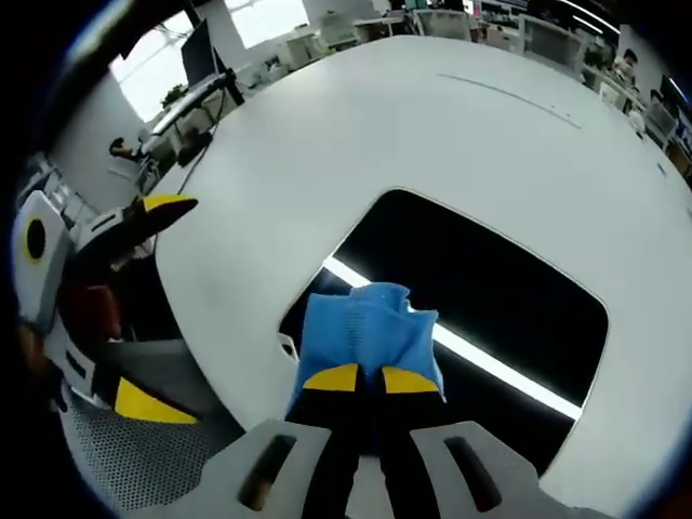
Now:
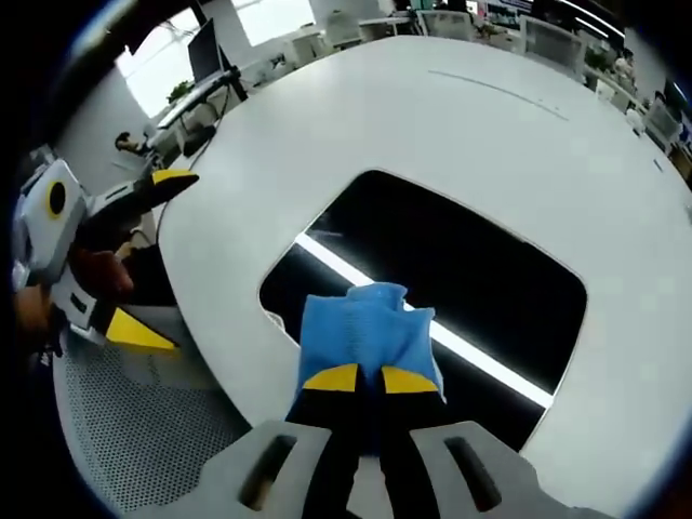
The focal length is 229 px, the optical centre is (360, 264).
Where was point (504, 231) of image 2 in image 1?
[529, 253]
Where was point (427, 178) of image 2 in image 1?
[450, 196]
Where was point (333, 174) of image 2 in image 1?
[349, 191]
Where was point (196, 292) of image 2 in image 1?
[206, 324]
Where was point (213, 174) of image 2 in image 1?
[211, 189]
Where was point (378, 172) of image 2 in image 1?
[402, 191]
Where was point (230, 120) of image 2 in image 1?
[227, 128]
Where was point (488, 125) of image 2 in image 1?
[500, 135]
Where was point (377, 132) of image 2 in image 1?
[390, 143]
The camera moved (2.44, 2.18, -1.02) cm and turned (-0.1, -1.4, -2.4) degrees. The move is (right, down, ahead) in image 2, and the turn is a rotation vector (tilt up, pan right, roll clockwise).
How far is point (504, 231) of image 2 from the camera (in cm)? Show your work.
Match in image 1: (529, 253)
Lens distortion: too large to triangulate
Estimated depth ≈ 15.0 cm
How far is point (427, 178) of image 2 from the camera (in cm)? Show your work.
Match in image 1: (450, 196)
Lens distortion: too large to triangulate
Estimated depth ≈ 19.2 cm
